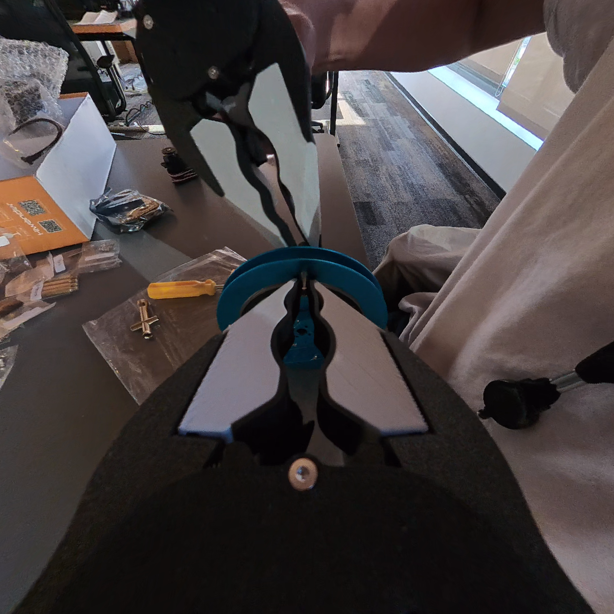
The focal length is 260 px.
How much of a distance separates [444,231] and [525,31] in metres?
0.258

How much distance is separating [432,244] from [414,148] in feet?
7.529

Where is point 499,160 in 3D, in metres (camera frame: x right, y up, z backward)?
(1.295, 0.983, -1.740)

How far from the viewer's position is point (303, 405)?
0.214 m

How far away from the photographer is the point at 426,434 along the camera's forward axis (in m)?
0.063

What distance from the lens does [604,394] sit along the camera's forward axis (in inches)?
5.92

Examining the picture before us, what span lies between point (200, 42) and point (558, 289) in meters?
0.258

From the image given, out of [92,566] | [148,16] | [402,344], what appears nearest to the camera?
[92,566]

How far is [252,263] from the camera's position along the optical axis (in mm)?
152

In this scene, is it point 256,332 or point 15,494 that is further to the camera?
point 15,494

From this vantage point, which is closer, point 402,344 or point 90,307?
point 402,344

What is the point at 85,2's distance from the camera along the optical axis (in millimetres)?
1762

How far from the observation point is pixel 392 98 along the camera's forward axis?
305.8cm

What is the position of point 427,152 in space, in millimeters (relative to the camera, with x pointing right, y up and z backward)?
(1013, 1302, -2173)

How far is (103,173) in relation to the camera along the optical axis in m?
0.432

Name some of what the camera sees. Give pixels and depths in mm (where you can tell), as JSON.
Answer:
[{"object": "yellow-handled screwdriver", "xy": [181, 288], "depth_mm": 274}, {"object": "clear plastic bag", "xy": [158, 348]}, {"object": "white box", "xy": [78, 158], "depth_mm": 367}, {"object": "metal cross wrench", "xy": [145, 323], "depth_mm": 255}, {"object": "orange card", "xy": [28, 214], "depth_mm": 292}]

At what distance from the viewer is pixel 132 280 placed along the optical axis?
0.300 m

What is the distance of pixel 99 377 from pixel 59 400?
3.1cm
